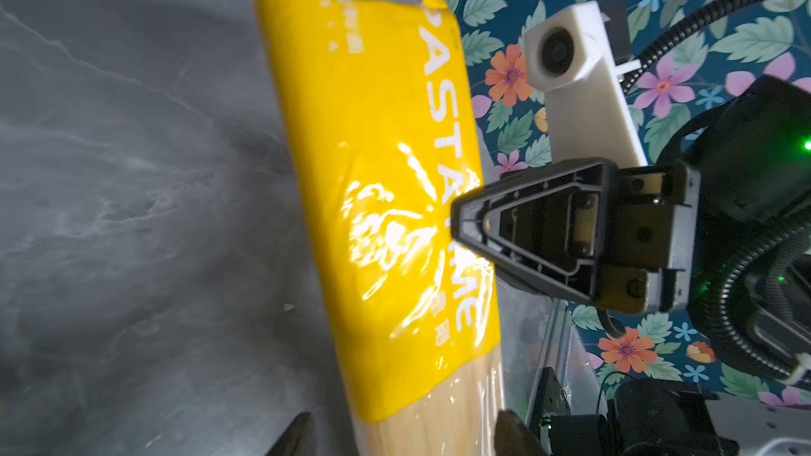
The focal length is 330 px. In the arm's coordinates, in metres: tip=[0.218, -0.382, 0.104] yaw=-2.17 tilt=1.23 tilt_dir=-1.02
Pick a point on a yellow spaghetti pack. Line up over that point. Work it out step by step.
Yellow spaghetti pack: pixel (367, 61)
Going straight down, the gripper lands at: (243, 446)
Error right in the image ≈ -0.040 m (measured parallel to the ground, though from here the point appears right of the landing spot)
Error up in the image ≈ 0.103 m
Image right, in the arm's axes = (cos(yaw), sin(yaw)) = (cos(-2.17), sin(-2.17)) = (-0.564, -0.826)
Image up, in the arm's axes = (-sin(yaw), cos(yaw)) = (0.826, -0.564)
Move = error right * image right + error up * image up = -0.040 * (-0.564, -0.826) + 0.103 * (0.826, -0.564) = (0.108, -0.025) m
Goal = tip + move = (0.218, -0.382) + (0.108, -0.025) = (0.326, -0.407) m
Length of the move = sqrt(0.108^2 + (-0.025)^2) = 0.111 m
Already lined up (within 0.02 m)? 0.111 >= 0.02, so no
